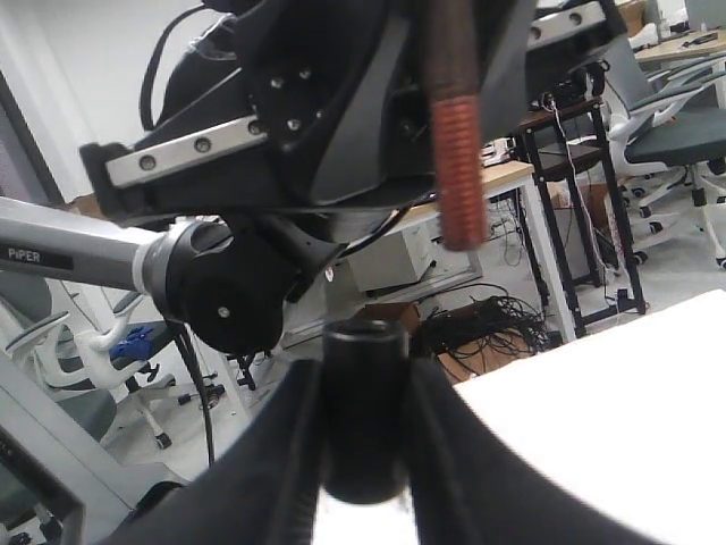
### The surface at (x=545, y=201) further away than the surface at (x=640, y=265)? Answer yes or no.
No.

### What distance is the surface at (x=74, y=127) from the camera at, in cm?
378.7

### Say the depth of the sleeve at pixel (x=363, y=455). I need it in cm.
10.6

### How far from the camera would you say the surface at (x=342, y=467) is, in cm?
10.7

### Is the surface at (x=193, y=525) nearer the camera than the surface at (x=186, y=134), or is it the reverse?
surface at (x=193, y=525)

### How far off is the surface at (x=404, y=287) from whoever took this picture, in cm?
324.2

